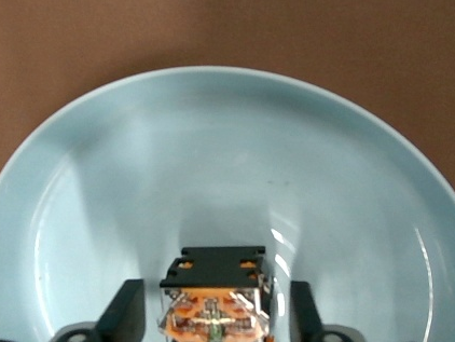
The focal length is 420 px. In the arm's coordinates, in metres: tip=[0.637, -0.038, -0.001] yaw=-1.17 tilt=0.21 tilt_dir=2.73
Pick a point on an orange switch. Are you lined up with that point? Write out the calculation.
Orange switch: pixel (215, 315)
Where the gripper would land: (215, 315)
Error right in the image ~ 0.006 m
Error up in the image ~ 0.020 m
Image right, in the arm's axes = (cos(yaw), sin(yaw)) = (cos(-1.17), sin(-1.17)) = (0.390, -0.921)
Image up, in the arm's axes = (-sin(yaw), cos(yaw)) = (0.921, 0.390)
Move = error right * image right + error up * image up = 0.006 * (0.390, -0.921) + 0.020 * (0.921, 0.390) = (0.021, 0.002) m
Target = tip + move = (0.637, -0.038) + (0.021, 0.002) = (0.658, -0.036) m
Length of the move = sqrt(0.021**2 + 0.002**2) = 0.021 m
Lined up (within 0.02 m)? 0.021 >= 0.02, so no
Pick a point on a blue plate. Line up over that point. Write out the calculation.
Blue plate: pixel (55, 207)
Where the gripper would land: (215, 315)
Error right in the image ~ -0.059 m
Error up in the image ~ 0.045 m
Image right, in the arm's axes = (cos(yaw), sin(yaw)) = (cos(-1.17), sin(-1.17)) = (0.390, -0.921)
Image up, in the arm's axes = (-sin(yaw), cos(yaw)) = (0.921, 0.390)
Move = error right * image right + error up * image up = -0.059 * (0.390, -0.921) + 0.045 * (0.921, 0.390) = (0.018, 0.072) m
Target = tip + move = (0.637, -0.038) + (0.018, 0.072) = (0.655, 0.034) m
Length of the move = sqrt(0.018**2 + 0.072**2) = 0.074 m
Lined up to begin with (within 0.02 m)? 0.074 >= 0.02, so no
